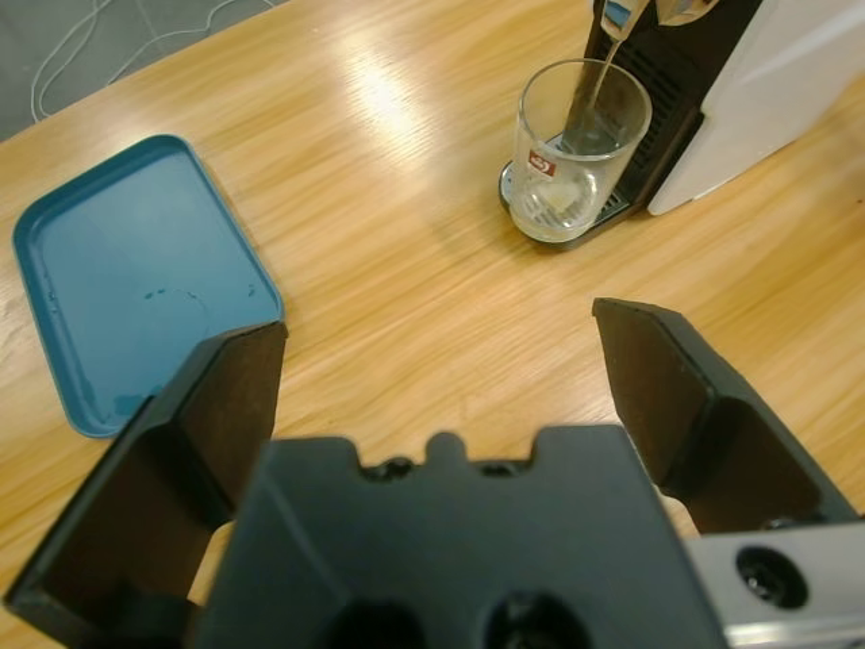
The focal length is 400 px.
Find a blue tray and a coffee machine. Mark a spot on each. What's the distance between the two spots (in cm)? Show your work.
Blue tray: at (139, 267), depth ≈ 32.6 cm
Coffee machine: at (737, 75), depth ≈ 19.3 cm
Difference in the image plane ≈ 39.7 cm
Depth difference = 32.6 - 19.3 = 13.3 cm
Distance = √(difference in the image plane² + depth difference²) = √(39.7² + 13.3²) = 41.9 cm
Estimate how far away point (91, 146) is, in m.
0.369
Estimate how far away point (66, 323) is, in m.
0.315
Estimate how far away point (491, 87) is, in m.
0.372
